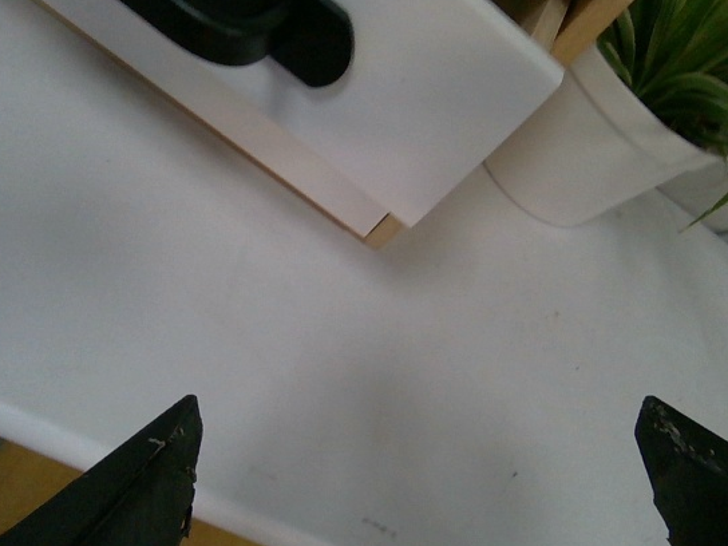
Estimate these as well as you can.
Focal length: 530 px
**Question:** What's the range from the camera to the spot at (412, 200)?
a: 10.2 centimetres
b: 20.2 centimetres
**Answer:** b

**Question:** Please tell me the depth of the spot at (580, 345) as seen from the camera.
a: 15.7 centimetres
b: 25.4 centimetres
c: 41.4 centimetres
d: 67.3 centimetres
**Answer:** c

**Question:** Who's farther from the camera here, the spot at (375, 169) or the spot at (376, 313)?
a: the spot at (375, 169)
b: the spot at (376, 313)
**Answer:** b

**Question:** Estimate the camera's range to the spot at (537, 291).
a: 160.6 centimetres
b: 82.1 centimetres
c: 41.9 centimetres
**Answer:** c

